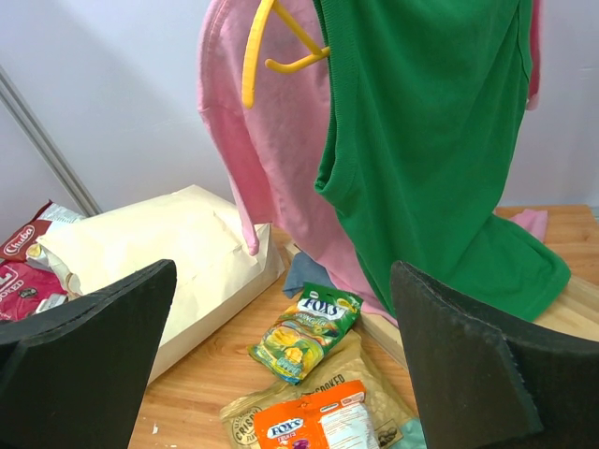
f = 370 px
Q1. In the camera image, with column numbers increasing rightward, does the orange packet at [328, 420] have a larger or smaller column number than the gripper?
a) smaller b) larger
A1. b

Q2. Would a line sliding down from the top of the photo reach the orange packet at [328, 420] before the green packet at [319, 320]?
a) yes b) no
A2. b

